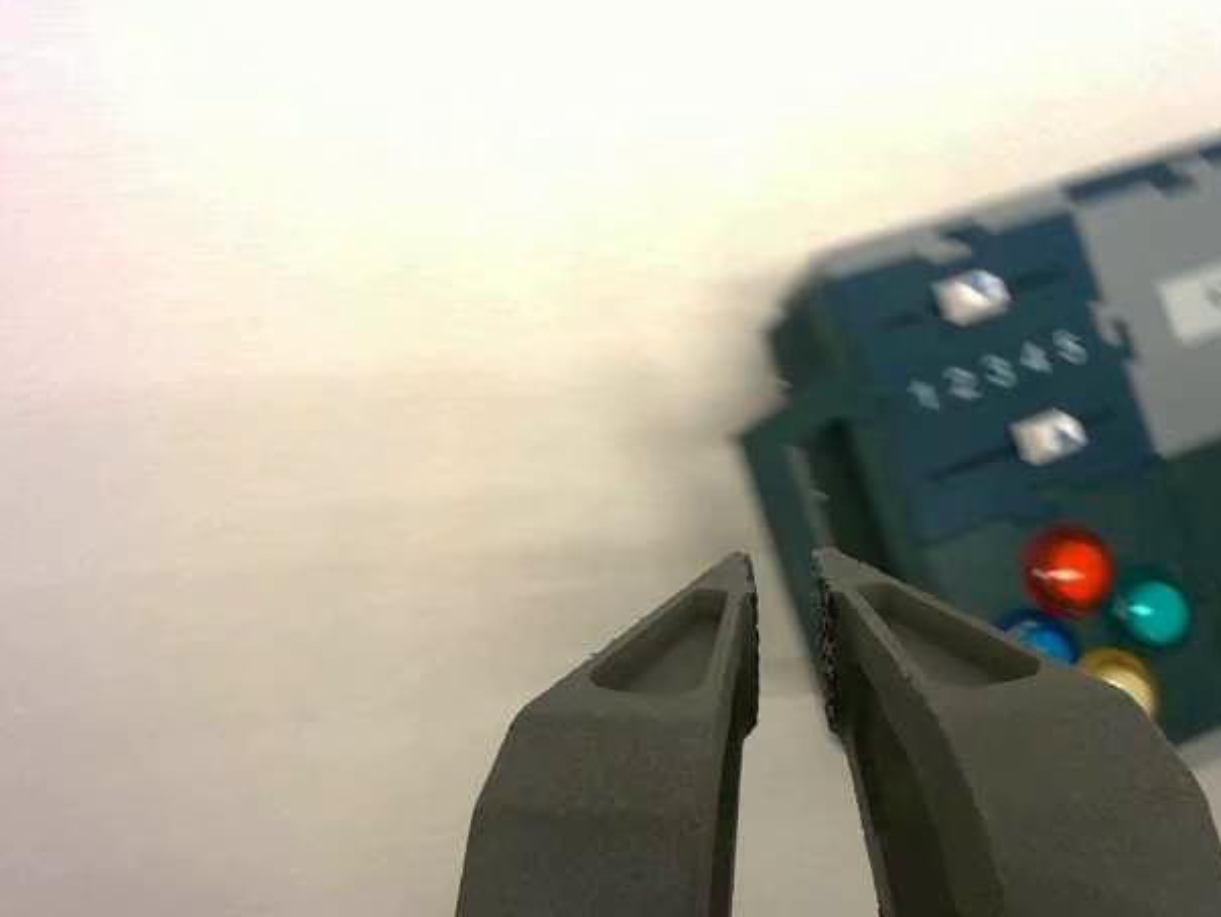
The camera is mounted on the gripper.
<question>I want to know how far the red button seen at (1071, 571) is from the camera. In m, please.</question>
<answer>0.308 meters</answer>
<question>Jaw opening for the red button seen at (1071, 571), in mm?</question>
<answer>31 millimeters</answer>
